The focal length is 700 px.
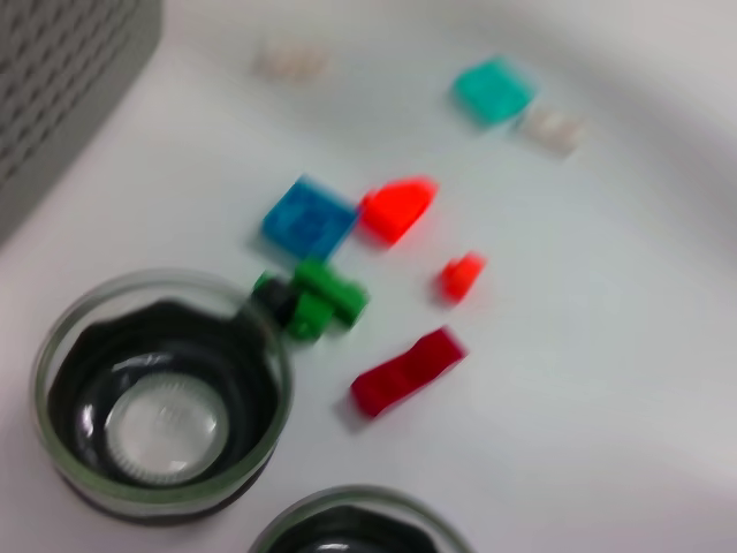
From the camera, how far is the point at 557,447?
0.915ft

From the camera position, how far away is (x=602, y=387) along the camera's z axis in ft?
0.977

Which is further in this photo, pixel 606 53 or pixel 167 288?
pixel 606 53

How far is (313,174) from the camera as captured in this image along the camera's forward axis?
1.072 ft

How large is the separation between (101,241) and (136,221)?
1.6 centimetres

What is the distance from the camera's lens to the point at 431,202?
0.325 metres

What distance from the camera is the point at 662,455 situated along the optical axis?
28.7 centimetres

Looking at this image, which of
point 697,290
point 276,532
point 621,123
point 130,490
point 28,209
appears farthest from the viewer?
point 621,123

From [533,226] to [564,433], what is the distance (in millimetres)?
104

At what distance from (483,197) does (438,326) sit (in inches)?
3.12

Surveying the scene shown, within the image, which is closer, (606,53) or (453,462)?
(453,462)

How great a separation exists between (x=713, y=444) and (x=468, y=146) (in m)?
0.176

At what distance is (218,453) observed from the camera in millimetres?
246

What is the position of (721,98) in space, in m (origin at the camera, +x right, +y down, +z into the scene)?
(0.216, -0.110, 0.425)

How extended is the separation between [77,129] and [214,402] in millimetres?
123

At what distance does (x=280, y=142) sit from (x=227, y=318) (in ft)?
0.381

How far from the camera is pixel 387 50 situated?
385 mm

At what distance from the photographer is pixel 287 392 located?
23.6cm

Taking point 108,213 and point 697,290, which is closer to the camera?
point 108,213

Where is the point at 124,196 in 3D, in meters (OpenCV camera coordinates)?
(-0.100, -0.036, 0.298)

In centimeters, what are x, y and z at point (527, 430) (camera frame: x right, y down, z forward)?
(6.6, 5.9, 28.0)

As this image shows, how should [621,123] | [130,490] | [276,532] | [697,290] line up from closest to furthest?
[130,490], [276,532], [697,290], [621,123]

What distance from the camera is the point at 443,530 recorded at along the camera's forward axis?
249 mm
